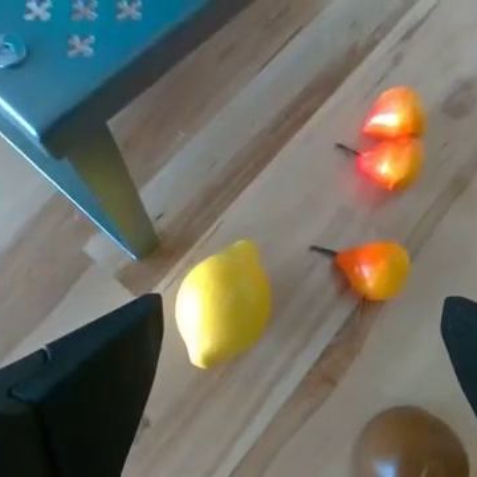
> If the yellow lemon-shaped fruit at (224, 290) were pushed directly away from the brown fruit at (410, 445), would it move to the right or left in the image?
Left.
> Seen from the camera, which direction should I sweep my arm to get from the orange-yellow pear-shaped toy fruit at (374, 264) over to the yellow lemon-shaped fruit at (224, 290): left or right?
Left.
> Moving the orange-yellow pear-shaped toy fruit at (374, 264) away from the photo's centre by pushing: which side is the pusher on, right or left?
Left.
